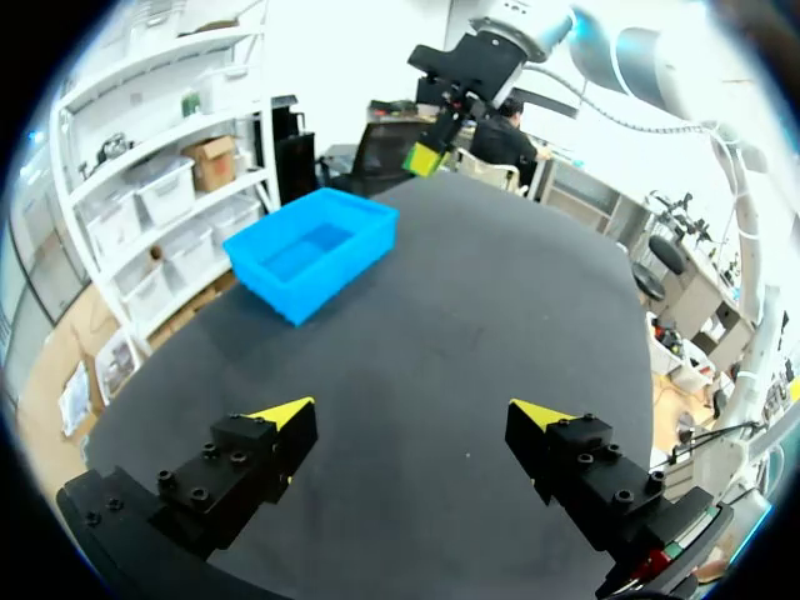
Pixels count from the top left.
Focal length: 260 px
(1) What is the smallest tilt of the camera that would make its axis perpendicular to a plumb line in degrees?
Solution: 45
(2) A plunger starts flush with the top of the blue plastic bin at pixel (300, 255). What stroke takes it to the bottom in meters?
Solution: 0.068
